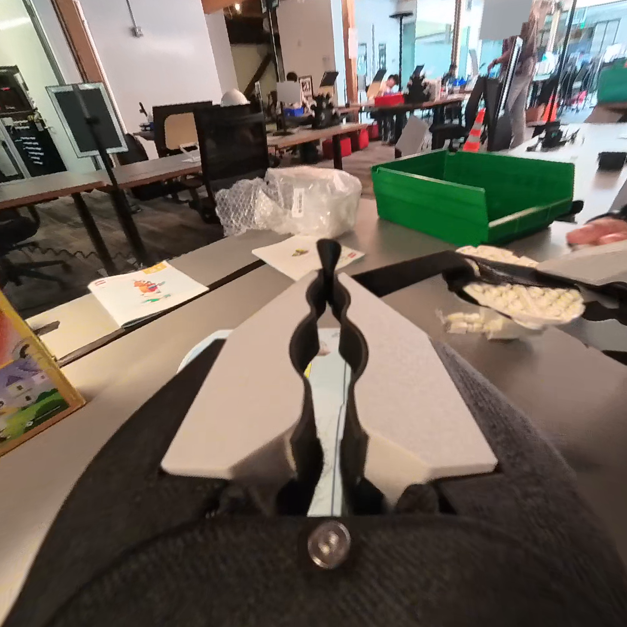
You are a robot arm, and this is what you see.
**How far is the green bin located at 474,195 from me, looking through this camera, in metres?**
about 0.479 m

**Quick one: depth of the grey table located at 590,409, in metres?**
about 0.273 m

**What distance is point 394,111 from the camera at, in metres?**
about 4.196 m

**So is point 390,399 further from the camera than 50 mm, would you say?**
yes

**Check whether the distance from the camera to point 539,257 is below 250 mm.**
no

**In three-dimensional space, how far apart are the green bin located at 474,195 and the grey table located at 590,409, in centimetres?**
about 32.3 cm

